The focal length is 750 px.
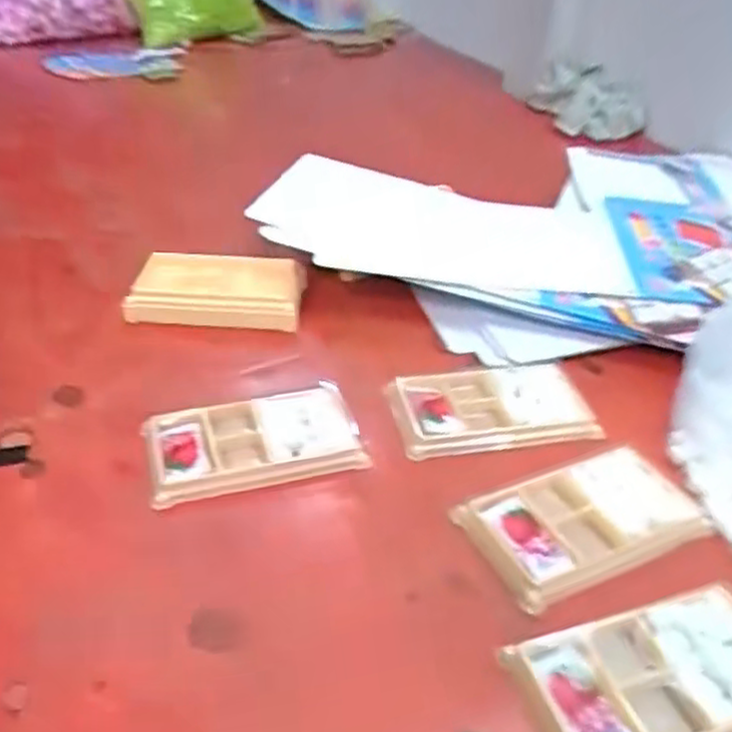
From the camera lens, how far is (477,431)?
51.4cm

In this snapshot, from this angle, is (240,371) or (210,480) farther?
(240,371)

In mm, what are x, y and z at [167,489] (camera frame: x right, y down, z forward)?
(-122, 75, 459)

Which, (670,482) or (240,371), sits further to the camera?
(240,371)

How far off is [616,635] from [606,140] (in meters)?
0.892

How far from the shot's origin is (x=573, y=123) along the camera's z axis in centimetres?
110.8

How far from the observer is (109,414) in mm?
533

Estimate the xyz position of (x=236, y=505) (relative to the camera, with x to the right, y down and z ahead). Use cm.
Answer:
(-7.9, 8.5, 46.0)

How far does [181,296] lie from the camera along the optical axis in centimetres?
62.5

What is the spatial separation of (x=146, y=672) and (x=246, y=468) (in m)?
0.141

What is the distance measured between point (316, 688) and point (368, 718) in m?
0.029

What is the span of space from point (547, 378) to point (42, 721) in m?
0.400

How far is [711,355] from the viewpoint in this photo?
0.522 meters

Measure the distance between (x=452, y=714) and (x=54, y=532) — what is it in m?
0.256

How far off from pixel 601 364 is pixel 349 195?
317 millimetres

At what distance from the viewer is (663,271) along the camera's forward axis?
25.87 inches

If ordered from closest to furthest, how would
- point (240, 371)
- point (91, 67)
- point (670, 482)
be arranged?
point (670, 482) → point (240, 371) → point (91, 67)

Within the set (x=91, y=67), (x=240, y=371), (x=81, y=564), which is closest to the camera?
(x=81, y=564)

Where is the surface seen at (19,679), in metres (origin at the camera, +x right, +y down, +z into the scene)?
(-0.167, 0.151, 0.361)

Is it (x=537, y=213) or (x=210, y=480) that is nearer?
(x=210, y=480)

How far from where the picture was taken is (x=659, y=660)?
14.64 inches

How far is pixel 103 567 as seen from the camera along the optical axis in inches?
16.78

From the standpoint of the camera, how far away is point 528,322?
0.614 m
